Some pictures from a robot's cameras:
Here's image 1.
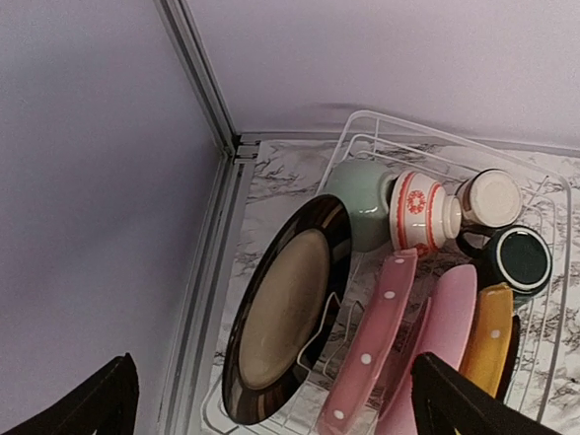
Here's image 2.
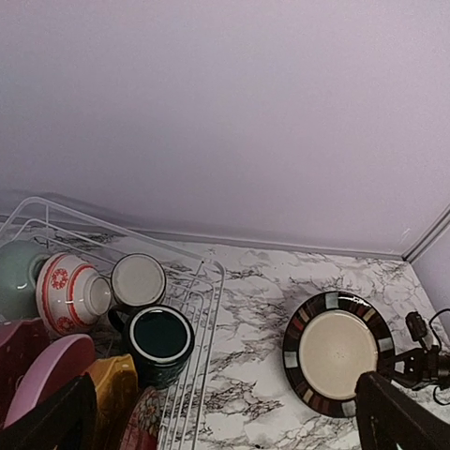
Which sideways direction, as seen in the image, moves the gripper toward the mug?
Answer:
left
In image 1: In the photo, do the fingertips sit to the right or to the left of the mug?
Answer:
left
